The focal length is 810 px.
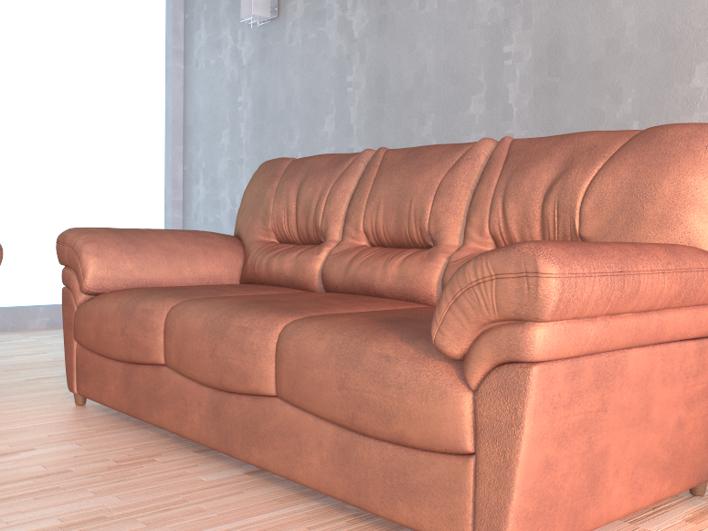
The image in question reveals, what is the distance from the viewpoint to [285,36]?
4.80 metres

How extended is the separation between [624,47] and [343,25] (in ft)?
5.64

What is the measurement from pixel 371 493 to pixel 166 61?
4.57 m

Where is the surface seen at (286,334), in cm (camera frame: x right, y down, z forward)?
(-17, 17, 198)

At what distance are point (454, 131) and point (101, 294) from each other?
1.86 m

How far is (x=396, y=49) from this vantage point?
4122 mm

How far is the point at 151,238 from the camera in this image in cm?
306

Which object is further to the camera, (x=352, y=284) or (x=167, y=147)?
(x=167, y=147)

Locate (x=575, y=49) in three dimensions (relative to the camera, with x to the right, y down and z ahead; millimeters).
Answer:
(910, -888, 3355)

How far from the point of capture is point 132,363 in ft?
8.55

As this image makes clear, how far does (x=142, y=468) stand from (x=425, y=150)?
136cm

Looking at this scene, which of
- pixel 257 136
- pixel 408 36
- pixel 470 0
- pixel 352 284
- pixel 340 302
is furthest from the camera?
pixel 257 136

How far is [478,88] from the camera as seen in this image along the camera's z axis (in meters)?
3.73

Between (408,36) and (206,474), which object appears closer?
(206,474)

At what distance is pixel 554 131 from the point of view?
343 cm

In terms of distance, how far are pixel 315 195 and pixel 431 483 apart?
5.18ft

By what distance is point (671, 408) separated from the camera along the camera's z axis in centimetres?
182

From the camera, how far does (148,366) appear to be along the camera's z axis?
8.25 ft

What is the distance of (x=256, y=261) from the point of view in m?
3.08

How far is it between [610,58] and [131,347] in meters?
2.15

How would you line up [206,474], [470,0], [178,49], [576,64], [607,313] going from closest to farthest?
[607,313], [206,474], [576,64], [470,0], [178,49]

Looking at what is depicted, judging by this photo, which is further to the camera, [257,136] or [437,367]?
[257,136]

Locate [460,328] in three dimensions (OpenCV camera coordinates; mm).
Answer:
(204, 121, 1552)
